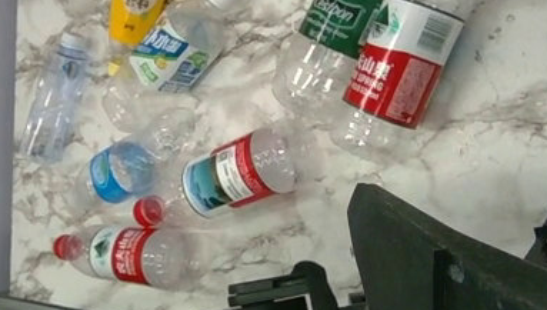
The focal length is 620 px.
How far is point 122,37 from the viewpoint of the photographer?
70.1cm

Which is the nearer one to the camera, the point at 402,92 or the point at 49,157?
the point at 402,92

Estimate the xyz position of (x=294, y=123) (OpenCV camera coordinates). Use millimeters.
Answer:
(19, -31, 605)

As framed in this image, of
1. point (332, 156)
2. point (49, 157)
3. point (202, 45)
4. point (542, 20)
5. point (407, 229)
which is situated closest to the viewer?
point (407, 229)

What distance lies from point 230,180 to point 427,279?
1.541ft

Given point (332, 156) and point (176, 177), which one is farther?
point (176, 177)

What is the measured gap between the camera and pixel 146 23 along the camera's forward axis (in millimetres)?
697

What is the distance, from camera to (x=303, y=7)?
0.603 metres

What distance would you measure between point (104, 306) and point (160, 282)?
16.2 centimetres

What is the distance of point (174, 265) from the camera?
0.661m

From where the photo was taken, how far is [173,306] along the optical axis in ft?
2.279

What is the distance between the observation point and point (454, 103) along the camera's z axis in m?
0.513

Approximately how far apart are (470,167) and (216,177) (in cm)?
21.9

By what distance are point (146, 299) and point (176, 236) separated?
99mm

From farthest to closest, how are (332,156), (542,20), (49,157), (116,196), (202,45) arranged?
(49,157) > (116,196) > (202,45) > (332,156) > (542,20)

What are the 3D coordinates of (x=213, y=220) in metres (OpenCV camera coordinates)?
(-0.066, 0.070, 0.664)

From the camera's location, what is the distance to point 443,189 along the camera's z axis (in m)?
0.517

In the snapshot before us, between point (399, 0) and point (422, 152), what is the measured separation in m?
0.128

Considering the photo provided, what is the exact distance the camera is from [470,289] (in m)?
0.091

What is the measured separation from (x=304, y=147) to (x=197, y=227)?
162mm

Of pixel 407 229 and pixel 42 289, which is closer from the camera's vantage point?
pixel 407 229

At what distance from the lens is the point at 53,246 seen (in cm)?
78.5

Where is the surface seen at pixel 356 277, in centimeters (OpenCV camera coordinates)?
(7.0, 10.6, 56.0)
